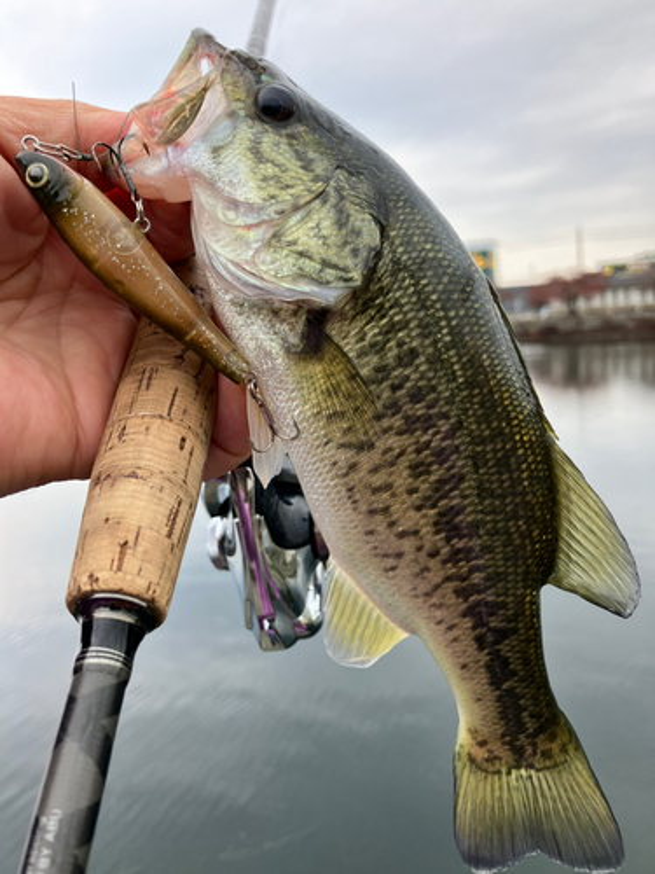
Input: Along the viewing direction, how far away is the fishing lure (inches)?
Output: 9.5 inches
Input: Range to the cork rod handle (inches)?
Output: 9.8 inches
Input: How far off is the point at (x=397, y=581) from whoever took this picture (inches)?
Output: 10.9 inches
Input: Farther one, the point at (x=103, y=263) or the point at (x=488, y=621)?
Output: The point at (x=488, y=621)
Input: camera to the point at (x=448, y=605) distance pls
In inches, please.
Output: 11.0 inches
Input: Compute the norm of the vector from the fishing lure at (x=123, y=254) to the cork rod handle at (x=147, y=474). In inches, please.
Output: 2.5 inches
